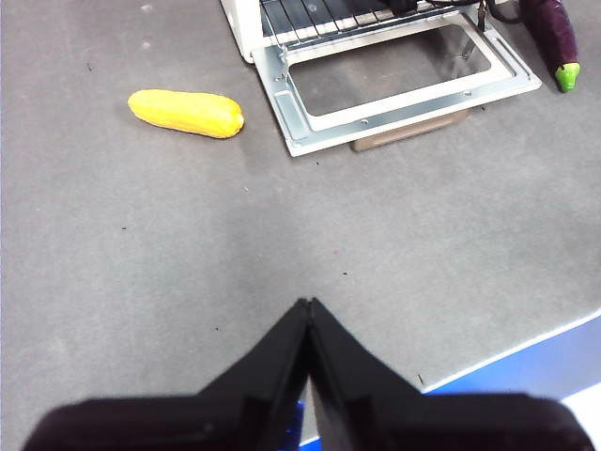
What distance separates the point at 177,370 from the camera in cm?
38.3

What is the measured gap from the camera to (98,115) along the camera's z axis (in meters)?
0.512

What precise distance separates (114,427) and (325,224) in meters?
0.398

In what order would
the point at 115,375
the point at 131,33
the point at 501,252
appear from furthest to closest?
the point at 131,33 > the point at 501,252 > the point at 115,375

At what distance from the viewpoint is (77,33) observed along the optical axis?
0.574 meters

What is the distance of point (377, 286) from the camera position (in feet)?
1.368

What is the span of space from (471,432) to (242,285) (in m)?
0.378

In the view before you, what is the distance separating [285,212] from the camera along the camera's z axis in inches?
17.89

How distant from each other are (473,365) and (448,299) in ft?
0.206

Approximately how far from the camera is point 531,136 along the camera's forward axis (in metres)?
0.499

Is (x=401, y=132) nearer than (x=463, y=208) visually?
No

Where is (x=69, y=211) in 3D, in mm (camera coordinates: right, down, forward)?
(-251, -15, 454)

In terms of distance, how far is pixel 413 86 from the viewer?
1.748ft

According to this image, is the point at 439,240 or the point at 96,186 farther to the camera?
the point at 96,186

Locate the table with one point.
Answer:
[142, 244]

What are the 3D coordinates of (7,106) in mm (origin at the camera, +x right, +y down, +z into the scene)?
(-364, -145, 517)

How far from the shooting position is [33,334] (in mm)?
398

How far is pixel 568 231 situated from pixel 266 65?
37.8 cm
